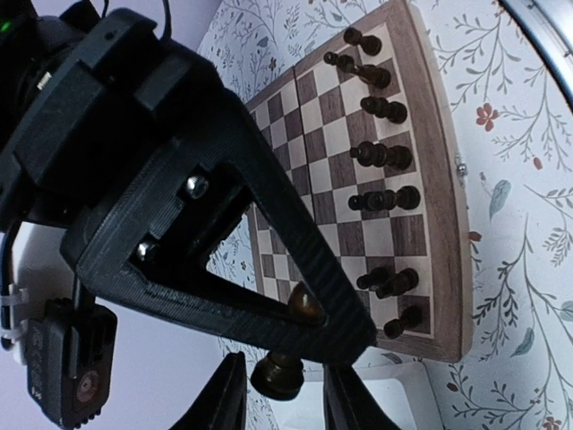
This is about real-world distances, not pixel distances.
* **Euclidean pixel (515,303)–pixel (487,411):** 3.9 inches
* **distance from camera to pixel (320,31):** 11.8 inches
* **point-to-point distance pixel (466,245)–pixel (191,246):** 7.4 inches
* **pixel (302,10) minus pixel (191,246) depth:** 9.1 inches
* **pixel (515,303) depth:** 6.5 inches
